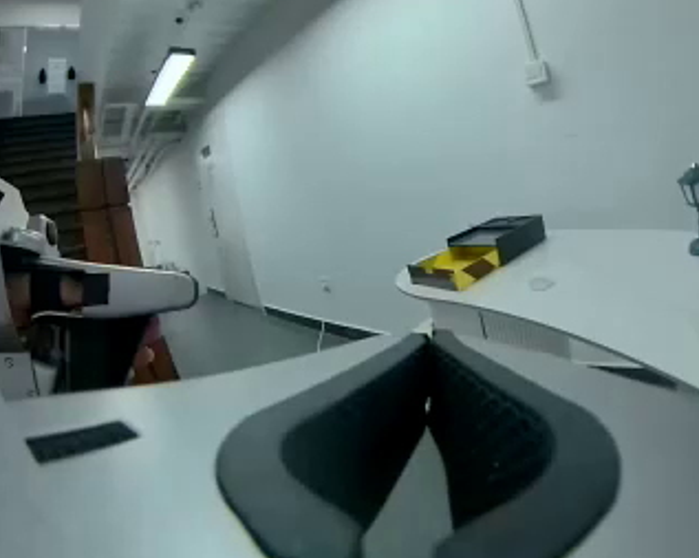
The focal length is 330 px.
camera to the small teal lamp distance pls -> 0.42 meters
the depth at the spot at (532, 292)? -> 0.64 meters
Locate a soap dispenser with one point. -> Soap dispenser not found
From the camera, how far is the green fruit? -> Can't see any green fruit
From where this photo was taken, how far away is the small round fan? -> No small round fan visible
